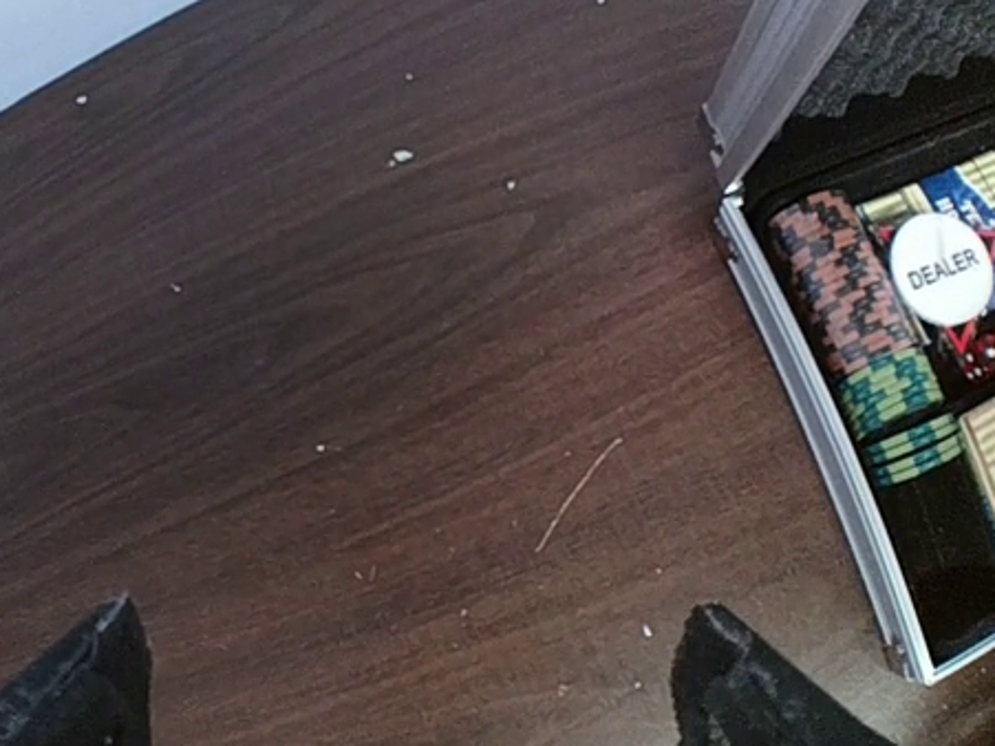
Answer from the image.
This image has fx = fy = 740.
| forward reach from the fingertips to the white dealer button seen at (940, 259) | 0.159 m. |
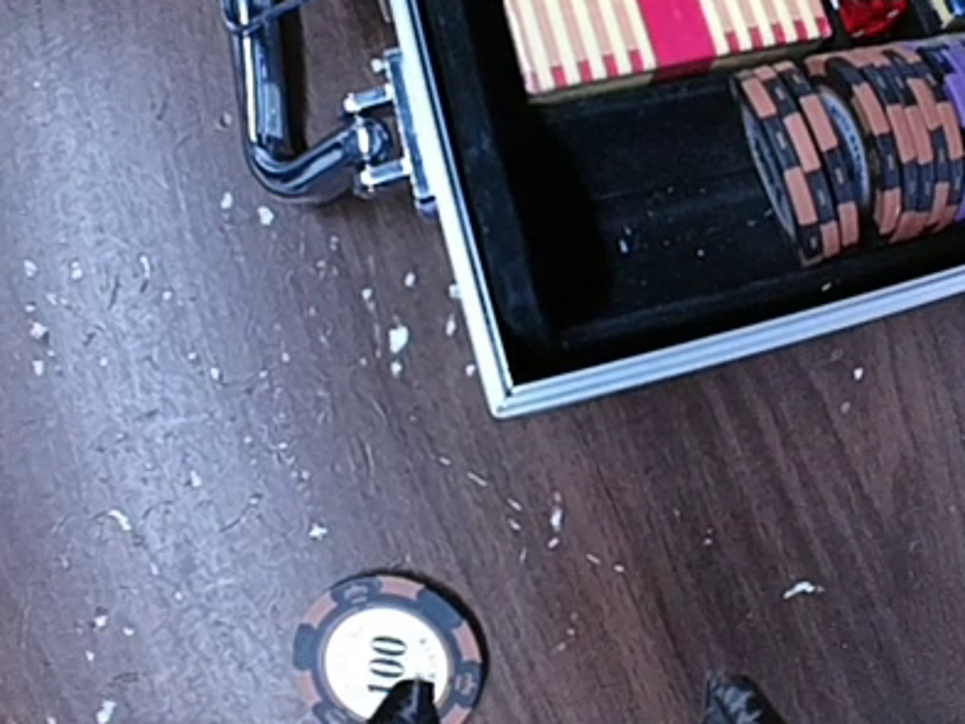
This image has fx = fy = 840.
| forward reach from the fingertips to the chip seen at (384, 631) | 0.053 m. |
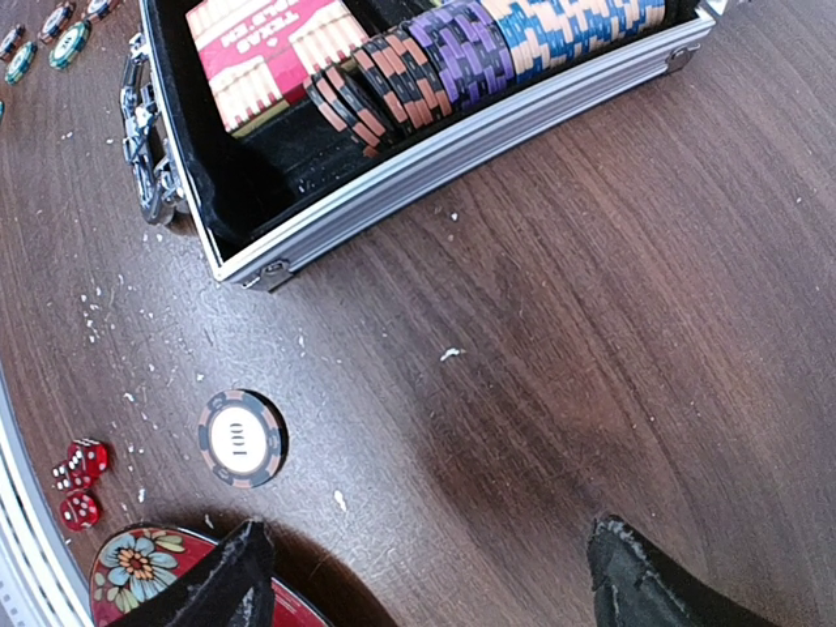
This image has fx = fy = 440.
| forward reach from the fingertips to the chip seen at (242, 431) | 0.064 m. |
